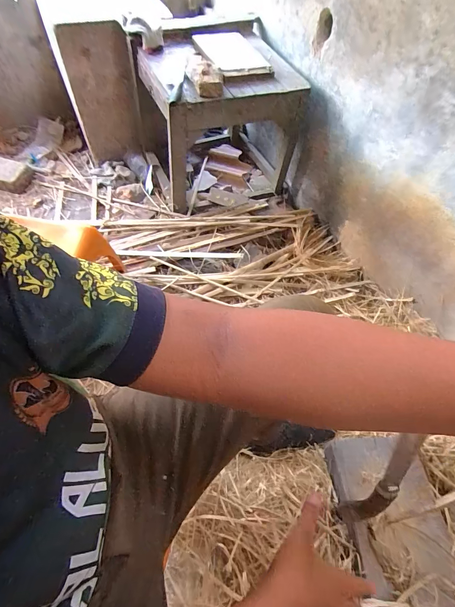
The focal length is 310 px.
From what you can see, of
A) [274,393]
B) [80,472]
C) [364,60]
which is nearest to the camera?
[274,393]

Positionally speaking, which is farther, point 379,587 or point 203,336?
point 379,587

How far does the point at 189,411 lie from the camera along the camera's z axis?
389 millimetres

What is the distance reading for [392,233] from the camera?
2.813 ft

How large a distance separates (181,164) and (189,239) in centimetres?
23.0

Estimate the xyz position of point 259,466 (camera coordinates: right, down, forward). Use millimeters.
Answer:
(72, 366, 710)

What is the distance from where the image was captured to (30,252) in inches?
8.53

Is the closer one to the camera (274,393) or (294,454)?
(274,393)

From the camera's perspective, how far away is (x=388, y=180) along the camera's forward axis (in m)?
0.830

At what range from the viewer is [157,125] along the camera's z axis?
42.43 inches

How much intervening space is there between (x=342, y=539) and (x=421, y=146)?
84.2 centimetres

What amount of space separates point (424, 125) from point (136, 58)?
779mm

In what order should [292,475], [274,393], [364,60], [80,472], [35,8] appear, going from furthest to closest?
[35,8] → [364,60] → [292,475] → [80,472] → [274,393]

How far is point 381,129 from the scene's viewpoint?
79.0 cm

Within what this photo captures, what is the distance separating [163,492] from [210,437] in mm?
83

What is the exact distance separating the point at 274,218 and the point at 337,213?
0.210m

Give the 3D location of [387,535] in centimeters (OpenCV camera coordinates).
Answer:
(28.5, 41.1, 55.7)

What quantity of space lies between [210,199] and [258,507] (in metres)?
0.923

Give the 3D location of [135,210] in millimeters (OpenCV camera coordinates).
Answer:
(-322, -327, 1106)

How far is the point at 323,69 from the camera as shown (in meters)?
0.878

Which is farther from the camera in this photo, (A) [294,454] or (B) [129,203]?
(B) [129,203]

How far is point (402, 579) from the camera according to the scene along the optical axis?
1.656ft

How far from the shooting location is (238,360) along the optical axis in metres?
0.220
